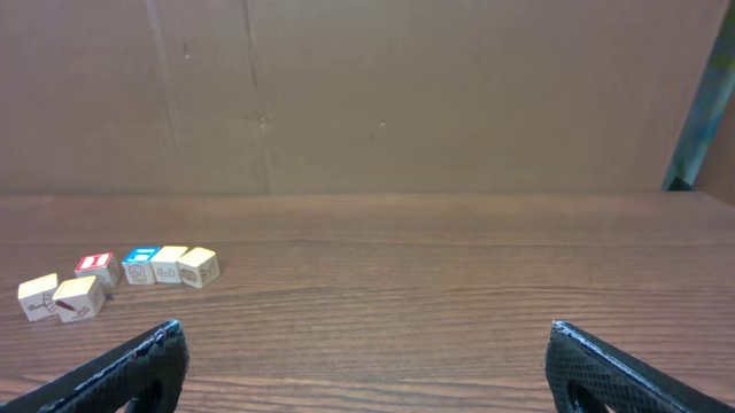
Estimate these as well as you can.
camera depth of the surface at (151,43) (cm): 54.3
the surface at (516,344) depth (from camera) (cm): 33.0
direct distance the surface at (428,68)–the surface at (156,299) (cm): 46.3
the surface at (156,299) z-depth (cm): 39.5
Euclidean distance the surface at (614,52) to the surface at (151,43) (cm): 67.2
